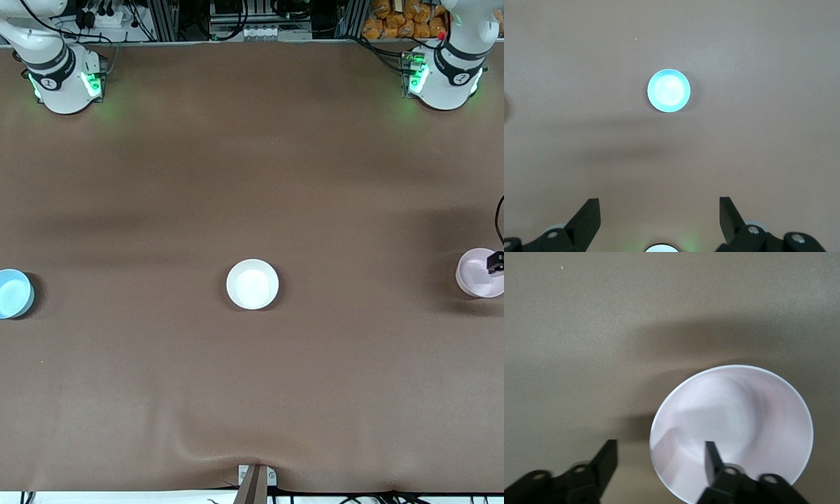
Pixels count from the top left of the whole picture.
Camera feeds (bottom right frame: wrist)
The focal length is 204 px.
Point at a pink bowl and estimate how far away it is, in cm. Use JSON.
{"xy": [735, 420], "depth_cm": 18.7}
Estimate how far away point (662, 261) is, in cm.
16.3
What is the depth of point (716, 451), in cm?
13.8
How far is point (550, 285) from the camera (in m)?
0.167
